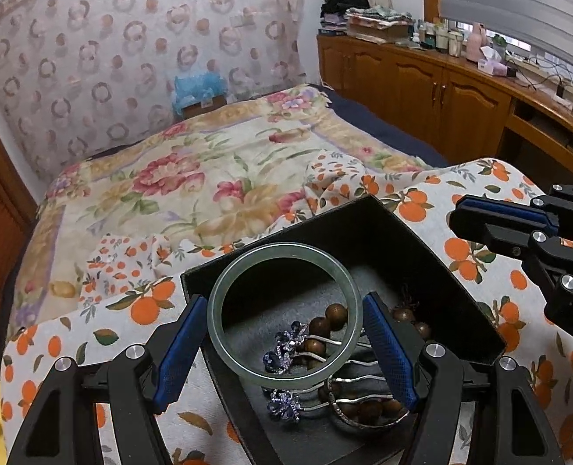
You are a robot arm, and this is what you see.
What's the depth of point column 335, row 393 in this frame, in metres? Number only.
0.127

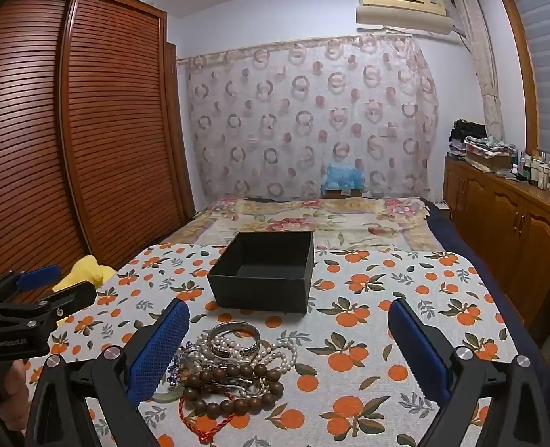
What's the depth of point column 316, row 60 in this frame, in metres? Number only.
1.777

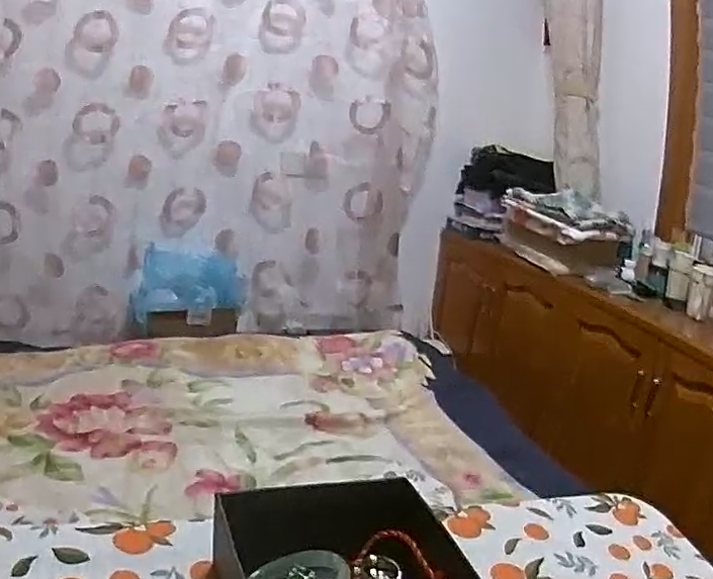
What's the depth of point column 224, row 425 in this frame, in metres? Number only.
1.140

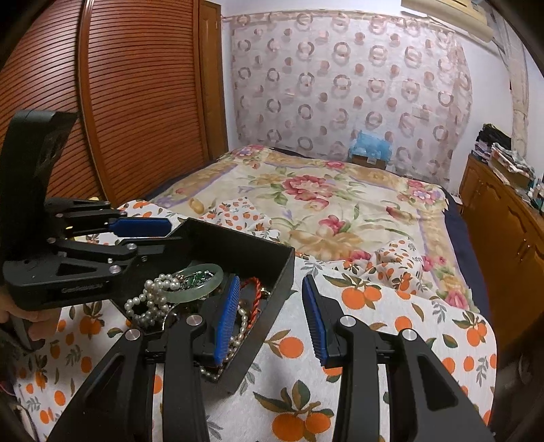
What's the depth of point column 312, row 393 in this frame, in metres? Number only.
0.129

